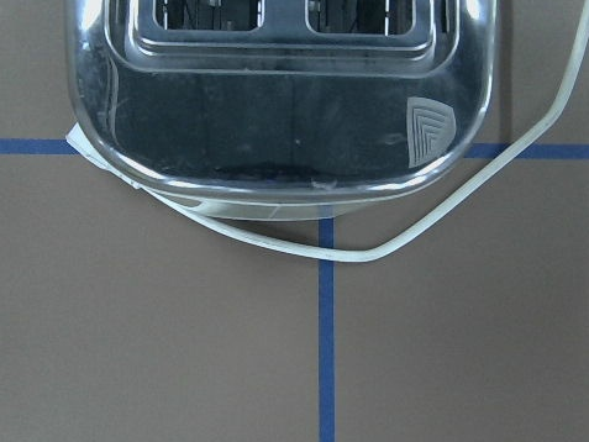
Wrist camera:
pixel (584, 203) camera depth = 39 cm.
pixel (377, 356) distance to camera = 38 cm.
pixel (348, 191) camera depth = 20 cm.
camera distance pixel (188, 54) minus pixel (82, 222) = -18 cm.
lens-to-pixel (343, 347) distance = 38 cm.
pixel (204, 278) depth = 37 cm.
